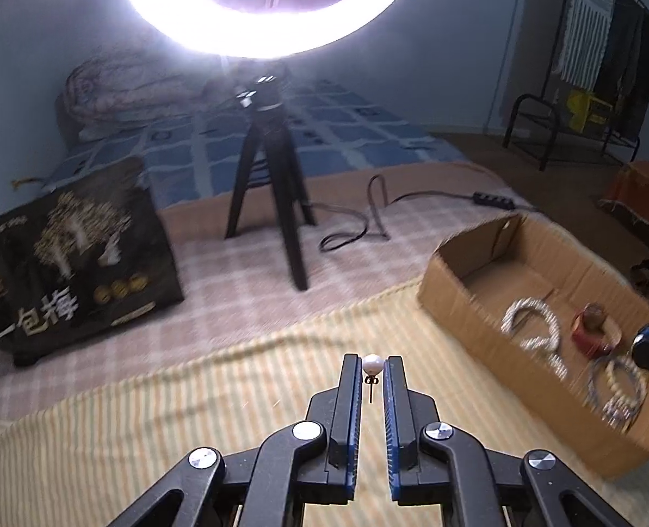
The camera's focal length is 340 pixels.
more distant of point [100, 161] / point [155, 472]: Point [100, 161].
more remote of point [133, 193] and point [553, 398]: Point [133, 193].
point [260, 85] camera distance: 26.2cm.
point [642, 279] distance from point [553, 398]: 119.3cm.
